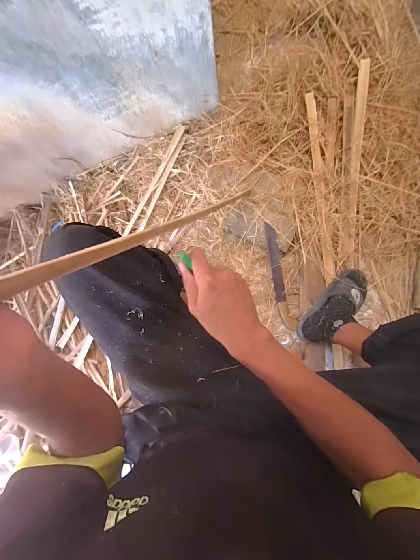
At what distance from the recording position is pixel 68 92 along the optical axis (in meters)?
0.618

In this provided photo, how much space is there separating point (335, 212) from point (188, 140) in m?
0.528

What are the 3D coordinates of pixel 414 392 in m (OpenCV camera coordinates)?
(0.290, 0.160, 0.357)

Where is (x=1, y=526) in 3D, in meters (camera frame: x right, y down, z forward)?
(-0.175, 0.206, 0.210)

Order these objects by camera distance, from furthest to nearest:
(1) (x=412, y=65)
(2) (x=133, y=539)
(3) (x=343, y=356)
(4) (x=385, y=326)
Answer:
(1) (x=412, y=65) > (3) (x=343, y=356) > (4) (x=385, y=326) > (2) (x=133, y=539)

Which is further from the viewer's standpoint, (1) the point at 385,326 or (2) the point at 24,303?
(2) the point at 24,303

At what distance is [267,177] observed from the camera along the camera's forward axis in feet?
2.525

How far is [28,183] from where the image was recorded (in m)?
0.831

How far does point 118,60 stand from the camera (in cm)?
59.5

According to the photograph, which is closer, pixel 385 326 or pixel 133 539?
pixel 133 539

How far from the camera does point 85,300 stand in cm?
35.2

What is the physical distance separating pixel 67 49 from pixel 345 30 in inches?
33.54

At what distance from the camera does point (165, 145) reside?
0.848m

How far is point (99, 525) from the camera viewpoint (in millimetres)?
215

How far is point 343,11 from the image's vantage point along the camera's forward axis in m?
0.787

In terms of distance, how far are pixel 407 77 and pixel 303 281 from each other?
0.759 meters

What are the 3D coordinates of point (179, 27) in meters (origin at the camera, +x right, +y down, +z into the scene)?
(-0.071, -0.586, 0.583)

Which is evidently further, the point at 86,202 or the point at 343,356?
the point at 86,202

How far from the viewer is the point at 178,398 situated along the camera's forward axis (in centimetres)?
39.6

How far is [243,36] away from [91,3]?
0.703m

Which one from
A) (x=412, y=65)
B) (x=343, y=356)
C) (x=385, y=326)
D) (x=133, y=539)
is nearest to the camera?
(x=133, y=539)

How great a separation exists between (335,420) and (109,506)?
0.241 metres

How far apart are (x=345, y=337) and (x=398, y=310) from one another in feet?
0.966
